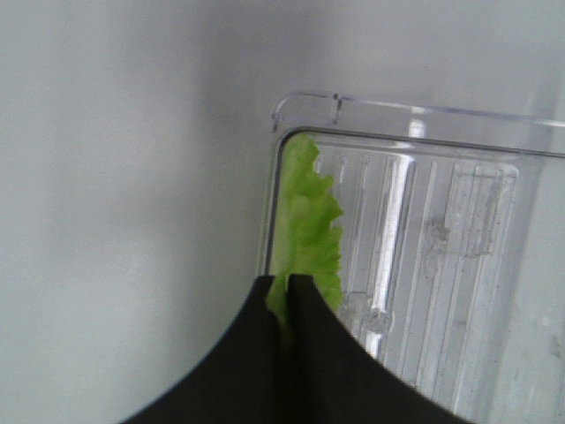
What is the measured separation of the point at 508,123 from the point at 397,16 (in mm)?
73

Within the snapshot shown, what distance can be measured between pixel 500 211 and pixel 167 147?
0.157 meters

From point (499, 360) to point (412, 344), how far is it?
0.163ft

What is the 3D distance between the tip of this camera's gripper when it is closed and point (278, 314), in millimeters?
21

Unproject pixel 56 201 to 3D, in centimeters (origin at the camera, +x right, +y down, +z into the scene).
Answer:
(-8.7, 0.4, 17.1)

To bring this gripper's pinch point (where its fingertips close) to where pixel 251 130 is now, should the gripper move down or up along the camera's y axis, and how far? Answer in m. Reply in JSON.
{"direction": "up", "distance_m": 0.058}

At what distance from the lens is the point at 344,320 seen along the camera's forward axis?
0.669ft

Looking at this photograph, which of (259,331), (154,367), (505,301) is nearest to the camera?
(259,331)

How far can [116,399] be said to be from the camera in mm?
188

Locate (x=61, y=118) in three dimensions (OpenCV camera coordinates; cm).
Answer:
(-8.3, -2.8, 16.7)

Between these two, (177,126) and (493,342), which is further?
(493,342)

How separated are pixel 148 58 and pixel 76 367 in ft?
0.424

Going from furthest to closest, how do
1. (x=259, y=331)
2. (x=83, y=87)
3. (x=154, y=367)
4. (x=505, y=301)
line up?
1. (x=505, y=301)
2. (x=154, y=367)
3. (x=83, y=87)
4. (x=259, y=331)

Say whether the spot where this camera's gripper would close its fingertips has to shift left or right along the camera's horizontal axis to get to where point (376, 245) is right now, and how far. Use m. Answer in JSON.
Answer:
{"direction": "right", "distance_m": 0.044}

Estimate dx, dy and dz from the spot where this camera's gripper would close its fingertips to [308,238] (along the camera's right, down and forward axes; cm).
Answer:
(1.2, -1.2, 6.3)

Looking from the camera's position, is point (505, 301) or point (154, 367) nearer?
point (154, 367)

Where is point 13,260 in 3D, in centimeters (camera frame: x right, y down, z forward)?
(-10.4, 2.6, 17.1)

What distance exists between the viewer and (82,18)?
0.163m

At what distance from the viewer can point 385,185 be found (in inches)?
7.76

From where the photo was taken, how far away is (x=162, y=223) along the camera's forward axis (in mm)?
180

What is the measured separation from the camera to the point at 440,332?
215 millimetres

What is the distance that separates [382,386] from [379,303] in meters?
0.142

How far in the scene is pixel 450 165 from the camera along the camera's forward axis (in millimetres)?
201

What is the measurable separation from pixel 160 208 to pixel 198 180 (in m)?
0.019

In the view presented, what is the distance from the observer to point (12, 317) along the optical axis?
17.4 cm

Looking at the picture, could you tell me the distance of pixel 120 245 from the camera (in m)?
0.178

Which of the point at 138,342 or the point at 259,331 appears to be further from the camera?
the point at 138,342
